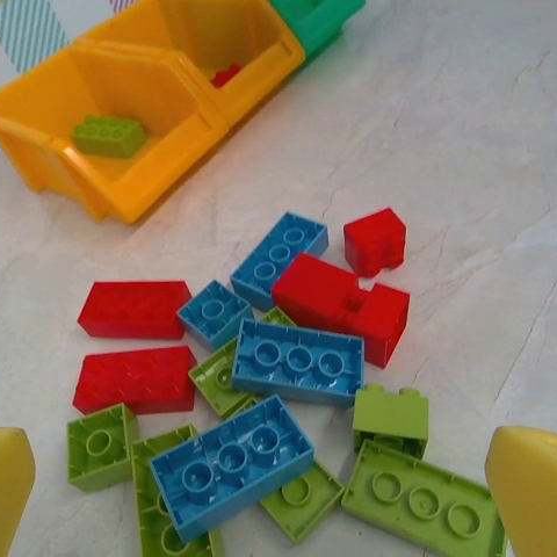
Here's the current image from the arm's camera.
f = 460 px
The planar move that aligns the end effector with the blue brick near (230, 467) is 1.2 centimeters to the left and 8.8 centimeters down.
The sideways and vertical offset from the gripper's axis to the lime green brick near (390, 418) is 5.8 centimeters to the right and 6.8 centimeters down.
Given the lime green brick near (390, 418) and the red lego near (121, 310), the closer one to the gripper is the lime green brick.
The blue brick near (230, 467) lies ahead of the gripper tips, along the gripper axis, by 7.5 centimeters.
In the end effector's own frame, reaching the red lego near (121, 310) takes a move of 8.3 centimeters to the left, 6.7 centimeters down and 17.5 centimeters forward.
